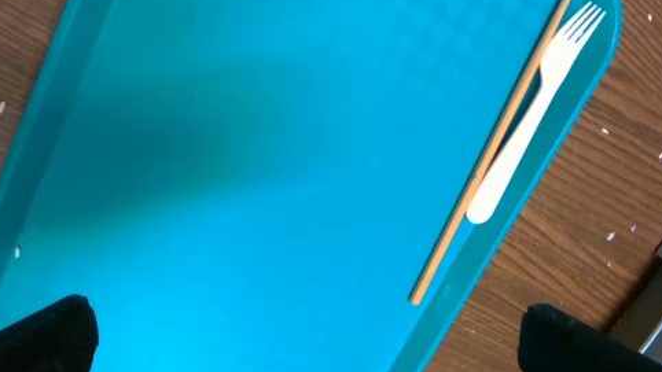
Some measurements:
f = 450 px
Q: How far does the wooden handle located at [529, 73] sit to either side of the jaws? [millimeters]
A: right: 144 millimetres
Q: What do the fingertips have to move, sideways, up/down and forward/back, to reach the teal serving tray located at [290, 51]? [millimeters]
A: left: 10 millimetres, up: 18 millimetres, forward: 183 millimetres
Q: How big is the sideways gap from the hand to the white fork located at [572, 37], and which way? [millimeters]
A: right: 172 millimetres
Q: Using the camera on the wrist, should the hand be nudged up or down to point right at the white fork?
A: up
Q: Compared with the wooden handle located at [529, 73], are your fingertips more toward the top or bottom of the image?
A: bottom
